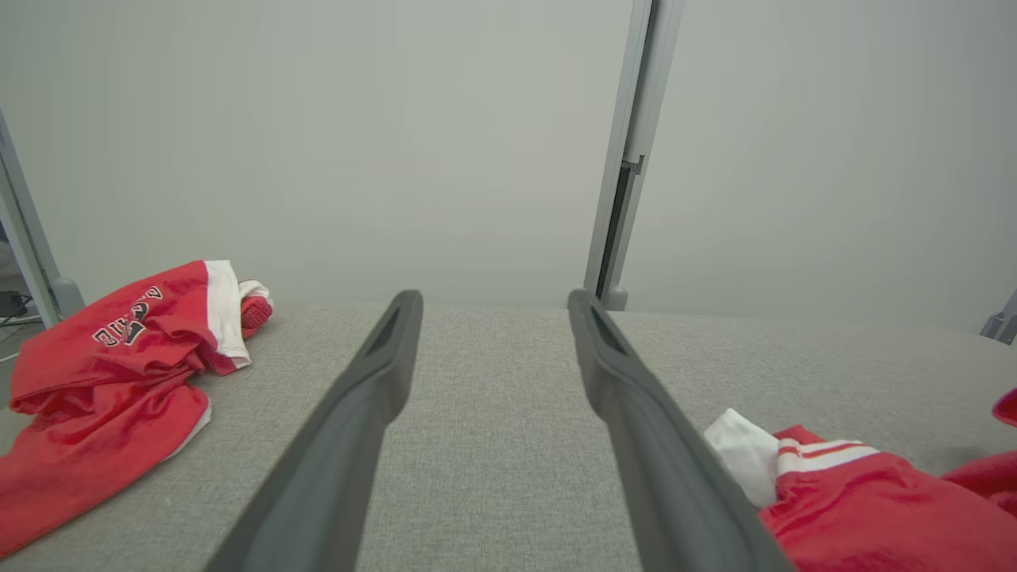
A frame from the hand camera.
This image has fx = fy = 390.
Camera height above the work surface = 20.2 centimetres.
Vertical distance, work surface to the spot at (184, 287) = 5.3 centimetres.
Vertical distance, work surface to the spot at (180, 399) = 1.8 centimetres.
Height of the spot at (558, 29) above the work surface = 32.8 centimetres.
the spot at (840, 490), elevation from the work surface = 4.5 centimetres.
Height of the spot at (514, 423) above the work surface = 0.0 centimetres.
